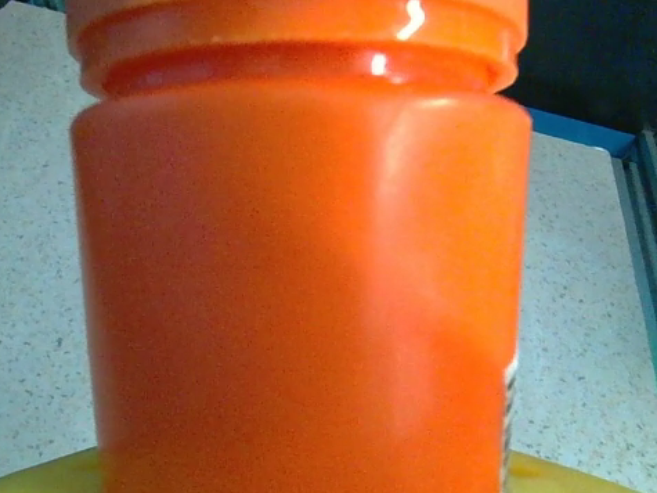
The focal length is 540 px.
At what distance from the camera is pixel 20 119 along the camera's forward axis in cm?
48.6

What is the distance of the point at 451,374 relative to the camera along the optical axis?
0.052 m

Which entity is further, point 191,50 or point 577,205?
point 577,205

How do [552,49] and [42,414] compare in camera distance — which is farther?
[552,49]

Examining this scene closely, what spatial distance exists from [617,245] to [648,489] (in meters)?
0.227

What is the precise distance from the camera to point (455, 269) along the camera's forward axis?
0.169 feet

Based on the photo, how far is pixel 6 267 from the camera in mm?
378

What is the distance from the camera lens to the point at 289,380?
0.048 meters

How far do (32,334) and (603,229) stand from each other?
489 mm

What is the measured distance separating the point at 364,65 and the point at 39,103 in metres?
0.550

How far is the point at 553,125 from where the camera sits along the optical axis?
64.1 centimetres

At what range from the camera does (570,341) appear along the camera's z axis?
418 millimetres

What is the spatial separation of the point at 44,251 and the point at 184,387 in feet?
1.305

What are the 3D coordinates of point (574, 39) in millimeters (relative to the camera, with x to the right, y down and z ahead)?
(259, -217, 591)

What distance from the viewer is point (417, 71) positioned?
5.3 centimetres

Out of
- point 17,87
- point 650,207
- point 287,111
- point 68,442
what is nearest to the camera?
point 287,111

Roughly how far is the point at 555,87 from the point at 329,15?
2.155 ft

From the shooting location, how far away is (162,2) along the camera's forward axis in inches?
1.94

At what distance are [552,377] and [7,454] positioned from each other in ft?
1.188

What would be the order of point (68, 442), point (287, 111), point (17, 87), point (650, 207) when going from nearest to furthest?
1. point (287, 111)
2. point (68, 442)
3. point (17, 87)
4. point (650, 207)

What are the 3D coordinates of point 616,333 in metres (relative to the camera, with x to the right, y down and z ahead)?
(0.226, 0.068, 0.431)

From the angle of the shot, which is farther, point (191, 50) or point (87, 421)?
point (87, 421)

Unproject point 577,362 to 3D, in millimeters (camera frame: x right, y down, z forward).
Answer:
(185, 86, 406)
